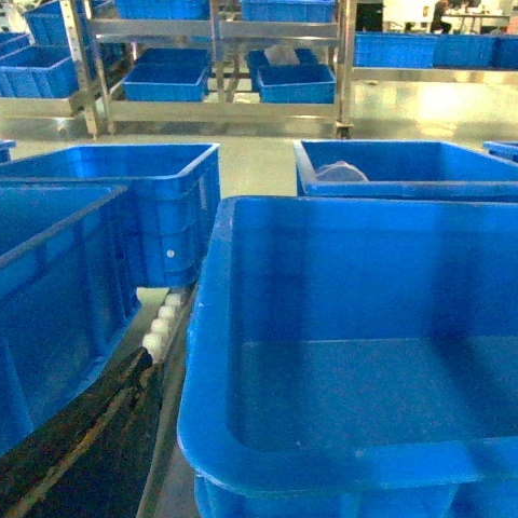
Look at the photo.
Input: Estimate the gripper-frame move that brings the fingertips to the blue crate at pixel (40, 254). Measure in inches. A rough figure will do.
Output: Shift 8 inches to the left, 4 inches down and 9 inches forward.
